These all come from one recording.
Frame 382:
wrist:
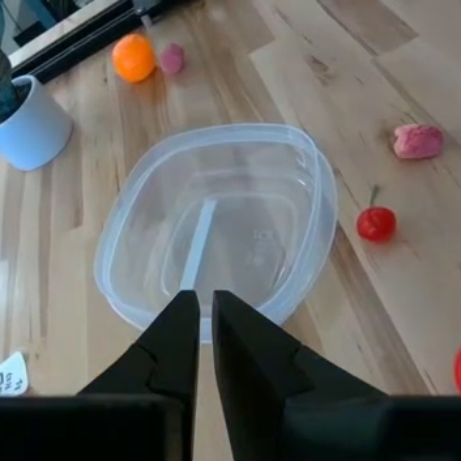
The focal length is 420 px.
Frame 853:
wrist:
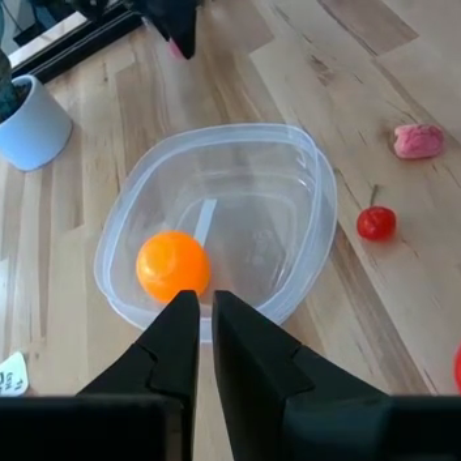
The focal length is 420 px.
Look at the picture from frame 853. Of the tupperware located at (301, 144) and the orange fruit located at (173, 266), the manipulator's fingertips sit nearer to the orange fruit.
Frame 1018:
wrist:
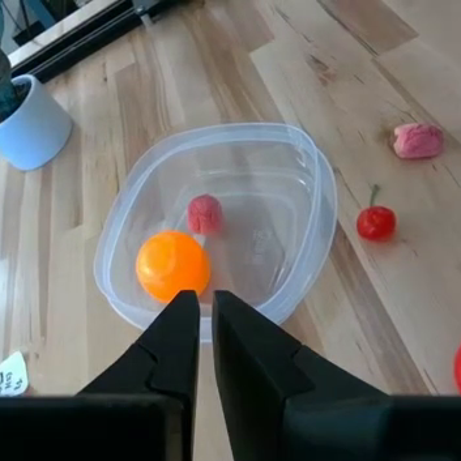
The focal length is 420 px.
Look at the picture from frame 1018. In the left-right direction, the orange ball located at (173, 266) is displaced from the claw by 1cm left.
